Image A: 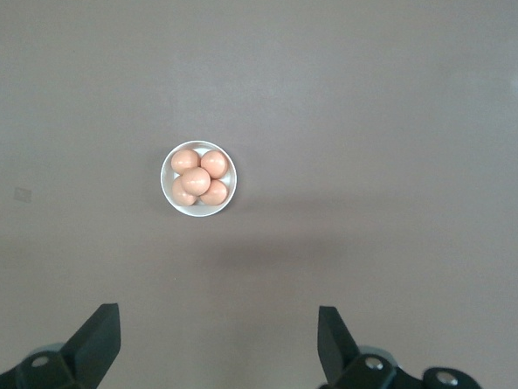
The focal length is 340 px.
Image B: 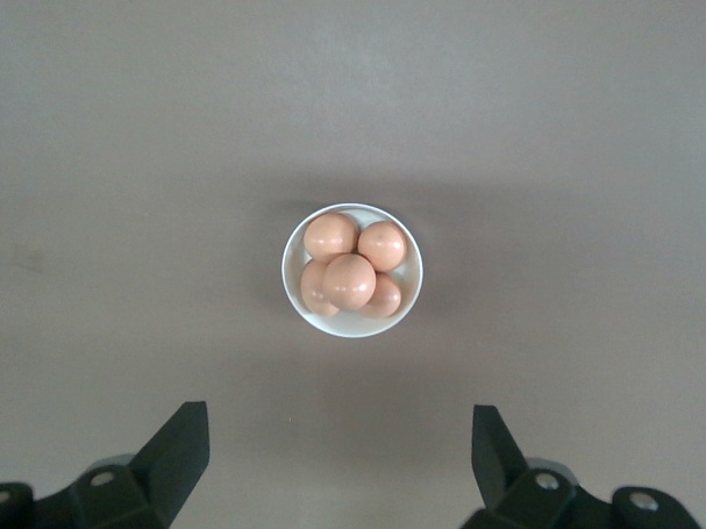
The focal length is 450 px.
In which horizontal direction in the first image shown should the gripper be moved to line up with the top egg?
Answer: left
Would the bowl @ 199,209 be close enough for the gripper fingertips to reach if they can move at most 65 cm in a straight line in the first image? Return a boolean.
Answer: True
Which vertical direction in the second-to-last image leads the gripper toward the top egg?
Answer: up
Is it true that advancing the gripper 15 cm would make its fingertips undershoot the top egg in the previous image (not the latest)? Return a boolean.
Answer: True
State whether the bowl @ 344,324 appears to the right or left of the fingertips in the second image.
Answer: left
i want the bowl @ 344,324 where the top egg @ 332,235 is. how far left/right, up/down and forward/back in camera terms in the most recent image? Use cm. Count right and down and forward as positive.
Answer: -0.8, -7.8, -3.3
